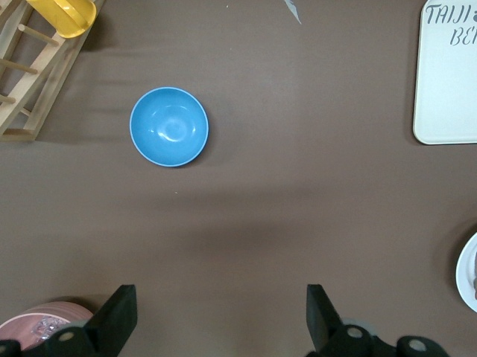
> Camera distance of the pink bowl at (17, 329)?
58.4 cm
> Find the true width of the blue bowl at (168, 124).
13.6 cm
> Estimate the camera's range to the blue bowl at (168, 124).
53.6 cm
